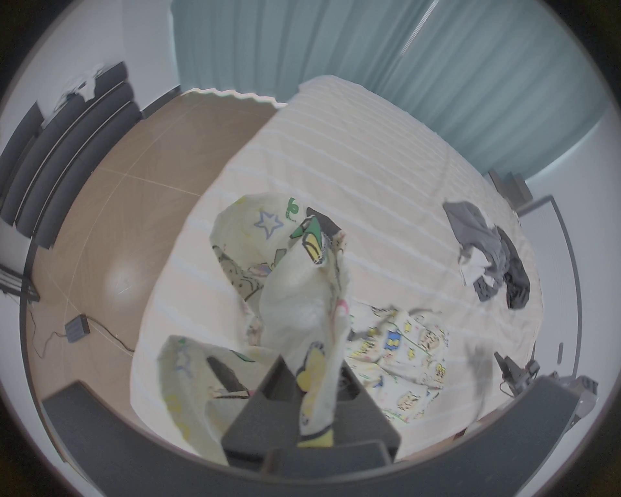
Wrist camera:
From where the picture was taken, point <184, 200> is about 27.4 in away.
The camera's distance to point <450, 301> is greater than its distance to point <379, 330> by 3.7 in.
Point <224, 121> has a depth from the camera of 37.0 in.
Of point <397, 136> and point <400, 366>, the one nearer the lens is point <400, 366>.
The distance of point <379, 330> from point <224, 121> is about 57.2 in.
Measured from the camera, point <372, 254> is 13.0 in away.
